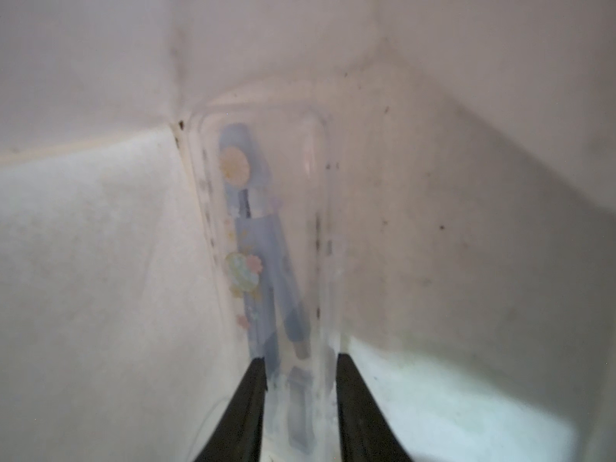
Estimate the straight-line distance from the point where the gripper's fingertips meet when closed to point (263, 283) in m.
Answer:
0.035

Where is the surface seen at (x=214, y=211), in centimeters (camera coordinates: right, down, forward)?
(-3.9, -0.8, 10.5)

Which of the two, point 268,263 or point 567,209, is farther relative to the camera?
point 268,263

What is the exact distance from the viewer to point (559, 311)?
0.065m

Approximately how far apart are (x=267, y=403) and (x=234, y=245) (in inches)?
2.96

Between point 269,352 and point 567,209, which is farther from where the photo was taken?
point 269,352

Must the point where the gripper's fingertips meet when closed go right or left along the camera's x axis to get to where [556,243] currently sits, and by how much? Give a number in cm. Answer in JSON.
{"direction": "right", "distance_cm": 6.0}

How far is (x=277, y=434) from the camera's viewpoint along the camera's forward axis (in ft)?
0.424

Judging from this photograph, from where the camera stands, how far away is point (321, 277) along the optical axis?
0.324 feet

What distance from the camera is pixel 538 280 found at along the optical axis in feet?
0.214

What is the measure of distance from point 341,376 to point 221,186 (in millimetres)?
77

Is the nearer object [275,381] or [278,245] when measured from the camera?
[278,245]

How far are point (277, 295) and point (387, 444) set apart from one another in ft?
0.193

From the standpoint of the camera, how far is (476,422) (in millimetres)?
90

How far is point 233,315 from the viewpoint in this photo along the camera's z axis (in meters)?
0.122

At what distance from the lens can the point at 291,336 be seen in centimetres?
11.1

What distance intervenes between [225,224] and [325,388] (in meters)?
0.079

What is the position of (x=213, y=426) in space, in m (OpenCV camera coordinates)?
(-0.049, 0.094, 0.132)

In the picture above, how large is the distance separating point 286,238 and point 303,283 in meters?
0.018

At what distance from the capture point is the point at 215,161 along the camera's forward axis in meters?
0.098

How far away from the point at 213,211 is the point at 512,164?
9.6 centimetres

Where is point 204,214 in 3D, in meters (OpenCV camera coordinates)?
(-0.044, -0.007, 0.108)

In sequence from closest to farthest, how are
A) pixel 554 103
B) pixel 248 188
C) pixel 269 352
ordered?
pixel 554 103, pixel 248 188, pixel 269 352

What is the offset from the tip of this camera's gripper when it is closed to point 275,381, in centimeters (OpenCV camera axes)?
(-1.0, 1.5, 2.4)

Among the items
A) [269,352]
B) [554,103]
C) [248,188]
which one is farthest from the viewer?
[269,352]

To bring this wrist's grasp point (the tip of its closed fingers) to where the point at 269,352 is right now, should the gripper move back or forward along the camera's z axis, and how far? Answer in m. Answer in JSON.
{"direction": "forward", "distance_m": 0.022}

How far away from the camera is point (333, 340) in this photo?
10.7cm
